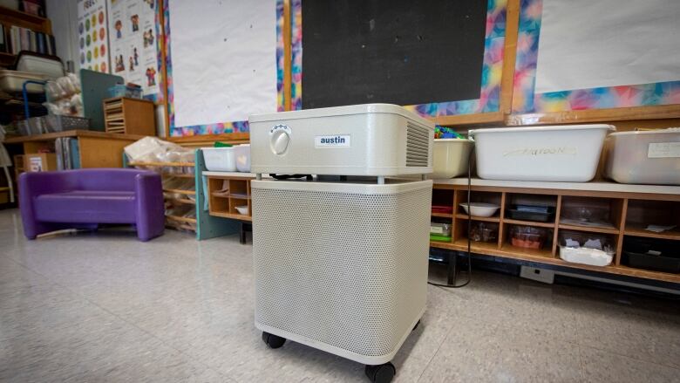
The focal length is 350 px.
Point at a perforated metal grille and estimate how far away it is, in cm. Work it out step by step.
Pixel: (341, 264)
Opposite edges: (254, 249), (425, 280)
Size in the image = √((425 - 254)² + (280 - 249)²) = 174 px
True size ≈ 44.5 cm
Distance from the camera = focal length · true size / size in the image = 350 · 44.5 / 174 = 89.5 cm
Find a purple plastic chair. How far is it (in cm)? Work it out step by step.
Pixel: (91, 200)
Opposite edges: (19, 200), (162, 201)
Size in the image = √((162 - 19)² + (201 - 200)²) = 143 px
True size ≈ 89.2 cm
Distance from the camera = focal length · true size / size in the image = 350 · 89.2 / 143 = 218.3 cm
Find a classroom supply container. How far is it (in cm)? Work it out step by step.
Pixel: (539, 152)
Opposite edges: (476, 153), (601, 148)
Size in the image = √((601 - 476)² + (153 - 148)²) = 125 px
True size ≈ 44.1 cm
Distance from the camera = focal length · true size / size in the image = 350 · 44.1 / 125 = 123.5 cm
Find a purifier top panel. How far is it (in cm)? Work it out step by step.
Pixel: (342, 142)
Opposite edges: (251, 142), (432, 139)
Size in the image = √((432 - 251)² + (142 - 139)²) = 181 px
True size ≈ 45.0 cm
Distance from the camera = focal length · true size / size in the image = 350 · 45.0 / 181 = 87.0 cm
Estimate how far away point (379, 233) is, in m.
0.818
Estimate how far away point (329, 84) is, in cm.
200.3
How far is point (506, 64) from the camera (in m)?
1.520
